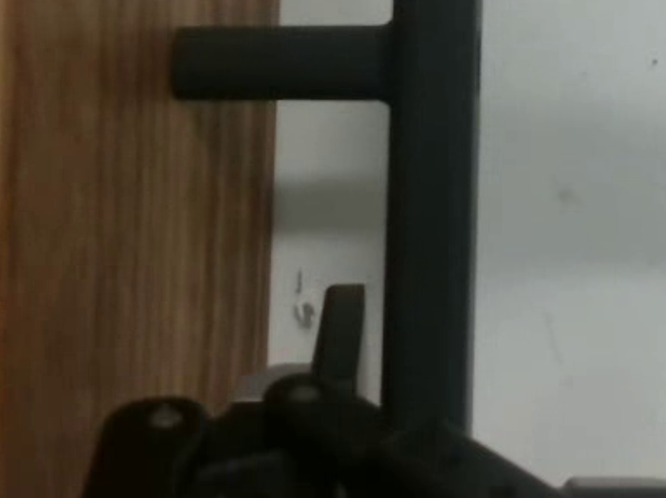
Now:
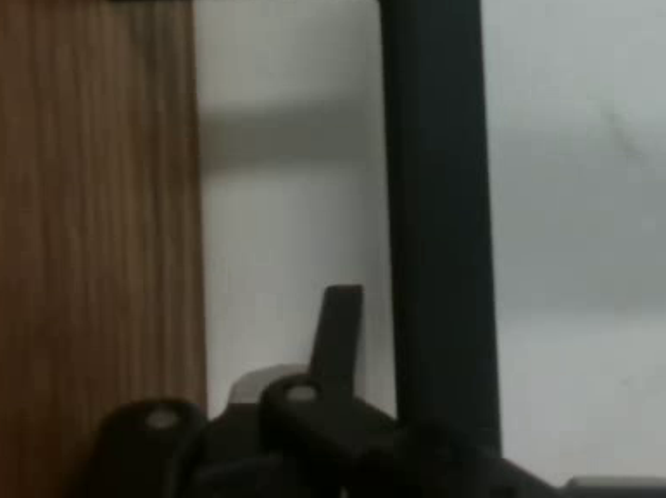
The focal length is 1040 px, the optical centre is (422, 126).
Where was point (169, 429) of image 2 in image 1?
on the gripper
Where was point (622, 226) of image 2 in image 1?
out of view
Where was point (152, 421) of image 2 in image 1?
on the gripper
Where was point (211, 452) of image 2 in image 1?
on the gripper
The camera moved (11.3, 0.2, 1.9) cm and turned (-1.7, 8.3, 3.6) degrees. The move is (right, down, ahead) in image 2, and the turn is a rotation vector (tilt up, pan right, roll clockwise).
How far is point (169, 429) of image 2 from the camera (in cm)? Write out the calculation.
In image 1: it moves with the camera, so can't triangulate
Depth by eye ≈ 12.0 cm
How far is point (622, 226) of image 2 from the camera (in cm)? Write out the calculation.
In image 1: out of view, so can't triangulate
Depth by eye ≈ 22.3 cm
